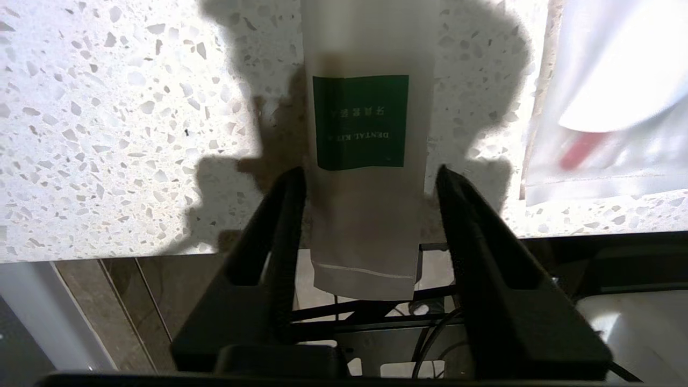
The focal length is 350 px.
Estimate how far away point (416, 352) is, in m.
0.281
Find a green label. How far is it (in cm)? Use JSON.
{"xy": [362, 102], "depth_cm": 10.7}
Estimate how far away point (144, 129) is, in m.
0.117
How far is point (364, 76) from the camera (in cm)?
10.2
